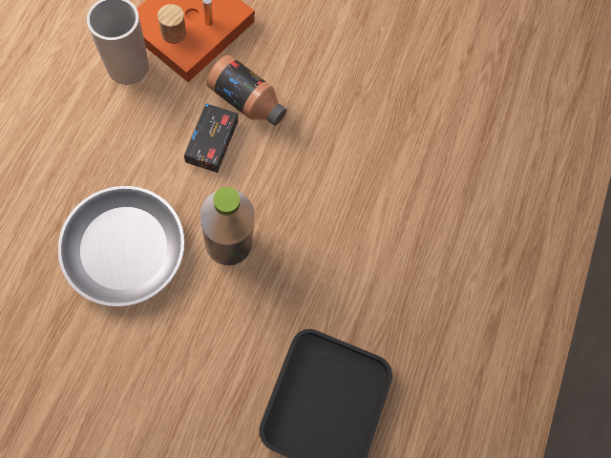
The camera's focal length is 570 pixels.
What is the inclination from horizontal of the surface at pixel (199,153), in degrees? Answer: 0 degrees.
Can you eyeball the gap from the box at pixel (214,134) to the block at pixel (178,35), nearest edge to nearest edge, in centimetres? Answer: 5.9 cm.
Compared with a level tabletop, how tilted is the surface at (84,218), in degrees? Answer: 31 degrees.
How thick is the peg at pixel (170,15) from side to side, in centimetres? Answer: 3.9 cm.
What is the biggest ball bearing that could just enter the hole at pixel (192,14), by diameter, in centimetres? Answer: 2.2 cm.
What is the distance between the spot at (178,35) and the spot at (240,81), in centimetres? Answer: 12.8 cm.
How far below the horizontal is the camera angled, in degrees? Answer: 71 degrees.
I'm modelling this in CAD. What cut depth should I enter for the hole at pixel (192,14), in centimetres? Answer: 0.5 cm.
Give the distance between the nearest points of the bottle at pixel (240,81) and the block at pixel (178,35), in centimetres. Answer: 3.5 cm.
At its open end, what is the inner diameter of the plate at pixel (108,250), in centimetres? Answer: 16.3 cm.
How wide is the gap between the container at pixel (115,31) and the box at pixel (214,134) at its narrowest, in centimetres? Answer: 11.3 cm.
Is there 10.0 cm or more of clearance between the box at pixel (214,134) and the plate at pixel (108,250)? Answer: No.
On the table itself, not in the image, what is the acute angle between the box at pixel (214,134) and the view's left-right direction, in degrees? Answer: 73 degrees.
